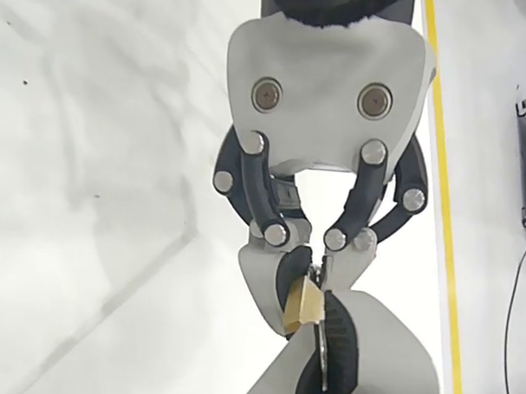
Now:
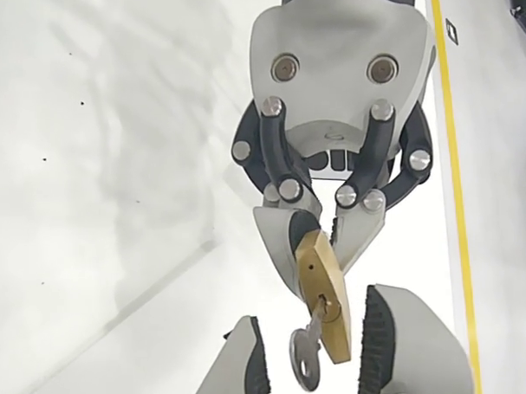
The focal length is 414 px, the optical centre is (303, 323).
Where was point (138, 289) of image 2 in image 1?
[102, 298]
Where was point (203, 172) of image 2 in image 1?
[176, 161]
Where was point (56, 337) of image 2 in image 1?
[13, 360]
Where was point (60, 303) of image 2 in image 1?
[14, 322]
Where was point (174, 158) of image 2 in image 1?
[137, 143]
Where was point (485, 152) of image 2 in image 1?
[470, 107]
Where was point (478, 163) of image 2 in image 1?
[463, 118]
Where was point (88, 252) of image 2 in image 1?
[43, 261]
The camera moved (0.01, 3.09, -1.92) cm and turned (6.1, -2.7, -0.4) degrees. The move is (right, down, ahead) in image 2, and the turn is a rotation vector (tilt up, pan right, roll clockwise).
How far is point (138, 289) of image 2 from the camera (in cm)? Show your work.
In image 1: (102, 298)
Lens distortion: small
With the camera's turn undone = (102, 298) rotated by (-6.1, 2.7, 0.4) degrees = (126, 341)
Parallax in y = 341 - 289 = 52 px
Pixels from centre = 341 - 323 = 18 px
Depth = (focal length × move down - pixels from centre × move ahead) / parallax = (414 × 3.09 - 18 × (-1.92)) / 52 = (1279.26 - (-34.56)) / 52 = 1313.82 / 52 = 25.3 cm
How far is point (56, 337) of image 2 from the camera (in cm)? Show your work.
In image 1: (13, 360)
Lens distortion: too large to triangulate
Estimated depth ≈ 22.0 cm
